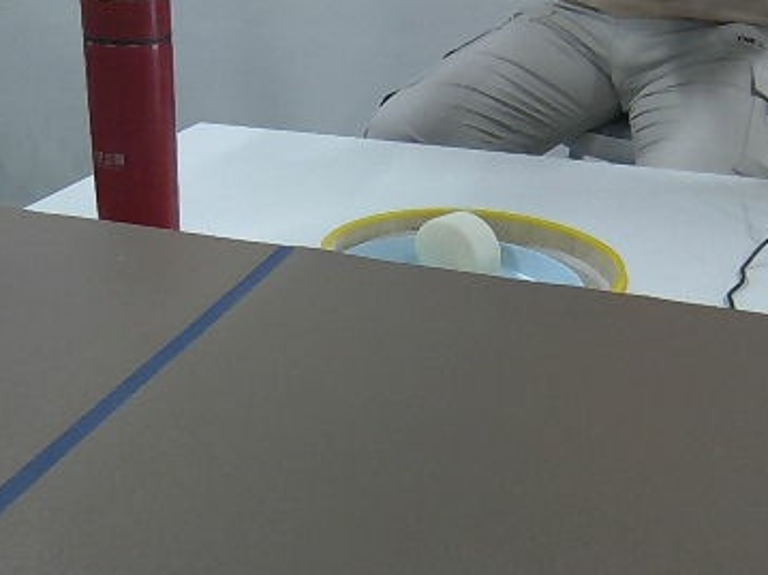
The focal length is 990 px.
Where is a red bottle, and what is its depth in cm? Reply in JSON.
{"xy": [127, 24], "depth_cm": 68.2}
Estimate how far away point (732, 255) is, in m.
0.906
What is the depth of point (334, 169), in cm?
113.1
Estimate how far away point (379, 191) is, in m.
1.060
